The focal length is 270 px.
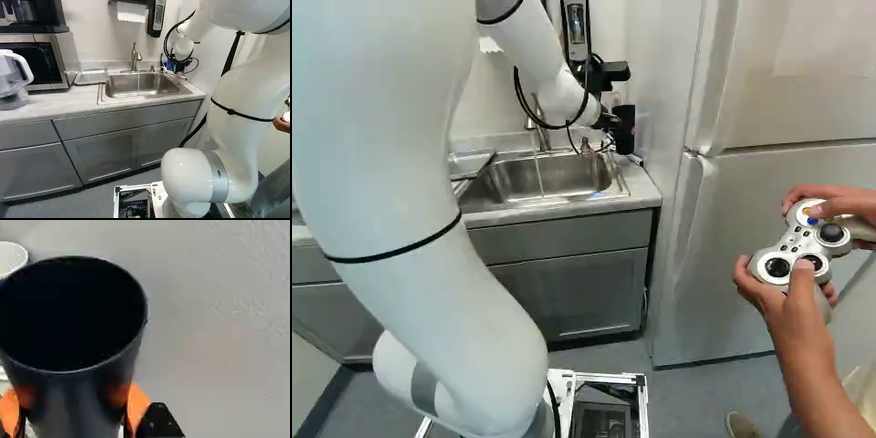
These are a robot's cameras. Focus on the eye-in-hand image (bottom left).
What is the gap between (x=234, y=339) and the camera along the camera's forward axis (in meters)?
0.169

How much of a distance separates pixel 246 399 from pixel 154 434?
7.7 cm

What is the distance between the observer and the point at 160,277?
18.7cm

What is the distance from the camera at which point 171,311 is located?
19.2cm

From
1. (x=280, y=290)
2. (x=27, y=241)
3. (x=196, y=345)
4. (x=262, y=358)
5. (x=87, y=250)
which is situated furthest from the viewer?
(x=27, y=241)

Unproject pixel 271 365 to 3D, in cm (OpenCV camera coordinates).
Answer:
(6.4, 2.0, 16.1)

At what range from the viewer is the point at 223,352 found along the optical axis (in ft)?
0.583

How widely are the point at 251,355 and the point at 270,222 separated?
0.224ft

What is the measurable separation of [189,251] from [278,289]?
0.049 meters

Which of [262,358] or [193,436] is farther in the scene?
[193,436]

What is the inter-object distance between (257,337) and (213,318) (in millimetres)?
25

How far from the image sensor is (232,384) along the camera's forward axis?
0.183m

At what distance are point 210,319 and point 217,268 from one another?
3.1cm

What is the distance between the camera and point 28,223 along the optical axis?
11.04 inches

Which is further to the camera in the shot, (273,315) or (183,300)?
(183,300)

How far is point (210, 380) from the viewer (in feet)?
0.638

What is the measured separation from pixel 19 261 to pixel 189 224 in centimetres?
21.5

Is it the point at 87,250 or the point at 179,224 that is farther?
the point at 87,250

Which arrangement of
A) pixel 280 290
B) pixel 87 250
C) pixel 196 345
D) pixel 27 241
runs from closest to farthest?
1. pixel 280 290
2. pixel 196 345
3. pixel 87 250
4. pixel 27 241

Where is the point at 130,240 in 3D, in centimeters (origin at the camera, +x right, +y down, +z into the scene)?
(-1.1, -6.1, 19.1)

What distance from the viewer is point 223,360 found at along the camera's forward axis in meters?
0.180

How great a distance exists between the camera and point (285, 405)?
0.165 meters

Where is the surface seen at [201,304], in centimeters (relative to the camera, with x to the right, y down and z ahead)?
(3.2, -1.4, 17.4)
